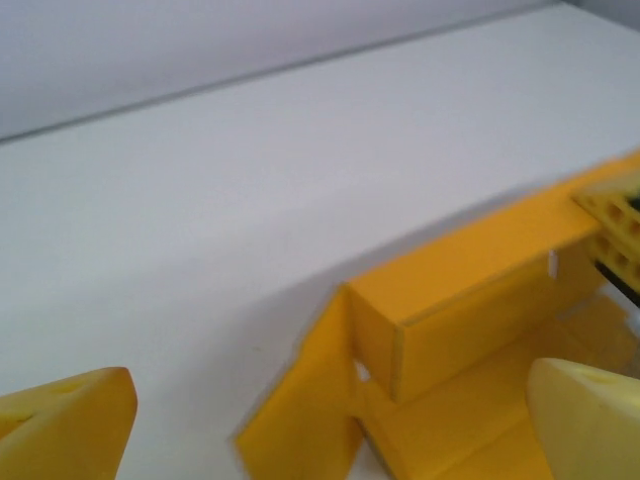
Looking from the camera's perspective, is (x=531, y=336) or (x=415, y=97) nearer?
(x=531, y=336)

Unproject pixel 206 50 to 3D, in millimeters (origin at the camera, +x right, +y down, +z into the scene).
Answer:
(-152, -254, 525)

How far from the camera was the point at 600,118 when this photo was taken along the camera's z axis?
17.83 inches

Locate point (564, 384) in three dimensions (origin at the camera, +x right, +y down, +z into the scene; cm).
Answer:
(4.9, 2.9, 8.0)

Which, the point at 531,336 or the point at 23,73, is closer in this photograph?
the point at 531,336

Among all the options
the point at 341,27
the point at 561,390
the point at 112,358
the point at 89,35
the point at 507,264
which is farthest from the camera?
the point at 341,27

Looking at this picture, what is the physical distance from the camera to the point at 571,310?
284mm

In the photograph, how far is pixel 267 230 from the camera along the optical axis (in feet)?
1.105

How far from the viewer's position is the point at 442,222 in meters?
0.344

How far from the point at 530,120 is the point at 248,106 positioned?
326 millimetres

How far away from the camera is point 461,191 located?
0.371 metres

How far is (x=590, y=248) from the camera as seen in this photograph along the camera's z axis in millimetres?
198

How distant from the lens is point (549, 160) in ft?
1.320

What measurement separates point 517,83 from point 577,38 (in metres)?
0.194

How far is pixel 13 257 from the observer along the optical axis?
1.035 feet

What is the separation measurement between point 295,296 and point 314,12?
0.447 m

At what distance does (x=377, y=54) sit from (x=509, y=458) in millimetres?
515

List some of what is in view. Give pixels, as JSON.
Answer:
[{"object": "box", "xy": [470, 300]}]
